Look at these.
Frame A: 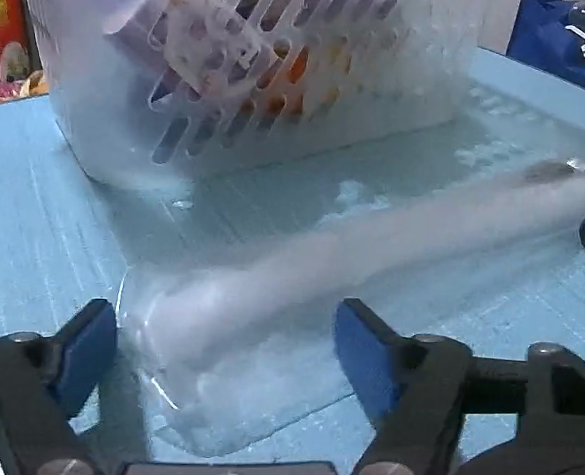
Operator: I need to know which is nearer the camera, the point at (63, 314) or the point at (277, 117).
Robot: The point at (63, 314)
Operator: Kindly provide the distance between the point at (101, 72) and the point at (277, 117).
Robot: About 8.4 centimeters
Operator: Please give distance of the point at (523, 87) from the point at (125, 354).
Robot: About 38.3 centimeters
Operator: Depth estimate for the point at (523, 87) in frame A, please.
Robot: About 40.8 centimeters
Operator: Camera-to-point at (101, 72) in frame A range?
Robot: About 19.7 centimeters
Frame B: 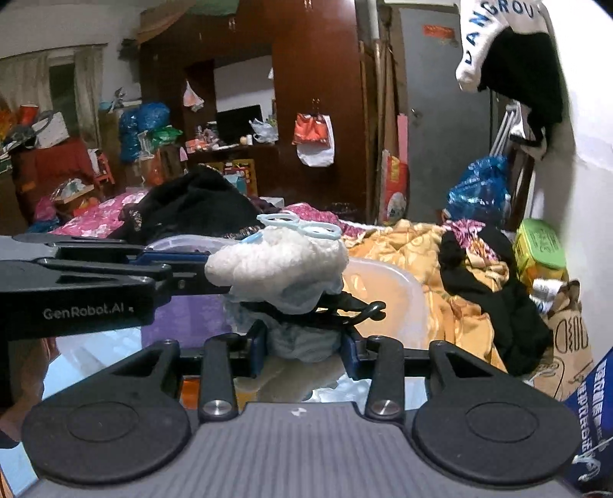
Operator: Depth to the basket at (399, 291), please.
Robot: About 21.2 centimeters
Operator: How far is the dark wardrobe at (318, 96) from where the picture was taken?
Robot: About 205.7 centimeters
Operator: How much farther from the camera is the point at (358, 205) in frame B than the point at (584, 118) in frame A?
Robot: 199.4 centimeters
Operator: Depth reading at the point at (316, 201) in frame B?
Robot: About 249.3 centimeters
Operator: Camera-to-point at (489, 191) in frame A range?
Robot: About 24.4 centimeters
